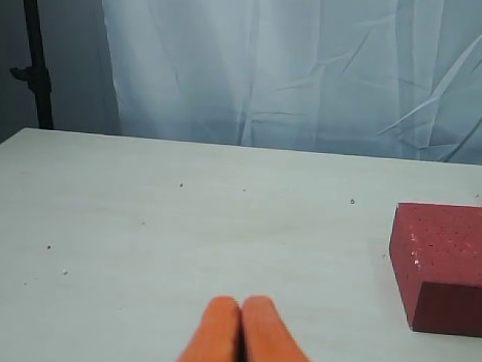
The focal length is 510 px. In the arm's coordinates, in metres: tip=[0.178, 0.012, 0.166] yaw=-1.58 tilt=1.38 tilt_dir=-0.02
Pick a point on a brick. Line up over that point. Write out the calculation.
Brick: at (480, 271)
Where the gripper would land: below the image
Offset right in the image ≈ 0.190 m
Offset up in the image ≈ 0.212 m
Image right, in the arm's axes = (cos(yaw), sin(yaw)) = (cos(-1.58), sin(-1.58)) = (-0.009, -1.000)
Image up, in the arm's axes = (-sin(yaw), cos(yaw)) = (1.000, -0.009)
Move = offset right · image right + offset up · image up = 0.190 · (-0.009, -1.000) + 0.212 · (1.000, -0.009) = (0.210, -0.192) m
Goal = tip + move = (0.178, 0.012) + (0.210, -0.192) = (0.388, -0.180) m
Distance to move = √(0.210² + (-0.192)²) = 0.285 m
Lined up to begin with (within 0.02 m)? 0.285 ≥ 0.02, so no
